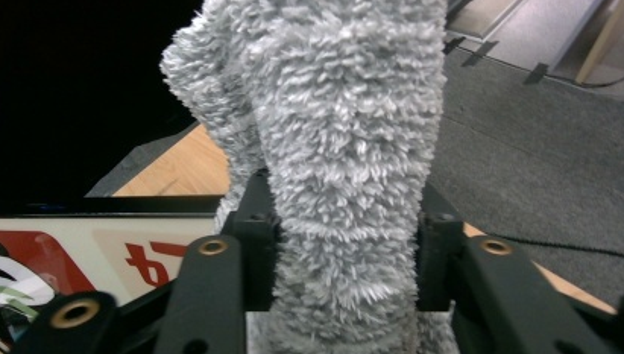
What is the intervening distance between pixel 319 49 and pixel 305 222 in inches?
1.50

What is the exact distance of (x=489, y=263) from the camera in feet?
0.21

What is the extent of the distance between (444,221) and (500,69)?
61.98 inches

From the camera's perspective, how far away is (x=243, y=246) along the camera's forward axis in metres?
0.07

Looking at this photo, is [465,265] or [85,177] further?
[85,177]

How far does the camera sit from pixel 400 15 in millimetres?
66

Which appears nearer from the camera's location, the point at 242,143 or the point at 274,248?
the point at 274,248

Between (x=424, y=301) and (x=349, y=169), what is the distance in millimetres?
38

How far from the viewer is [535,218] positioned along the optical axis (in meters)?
1.01

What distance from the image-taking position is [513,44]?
144.2 centimetres

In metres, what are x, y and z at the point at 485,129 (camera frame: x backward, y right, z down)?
(-1.226, 0.641, -0.175)

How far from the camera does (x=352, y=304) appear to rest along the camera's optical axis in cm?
7.6

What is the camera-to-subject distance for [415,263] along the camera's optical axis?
3.16 inches

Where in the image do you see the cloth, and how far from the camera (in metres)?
(343,146), 0.072 metres

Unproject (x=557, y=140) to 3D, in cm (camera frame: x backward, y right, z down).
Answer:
(-113.6, 84.4, -12.5)

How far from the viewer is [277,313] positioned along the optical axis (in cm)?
8.0

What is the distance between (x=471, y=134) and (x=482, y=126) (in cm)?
5.4

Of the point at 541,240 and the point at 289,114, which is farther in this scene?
the point at 541,240
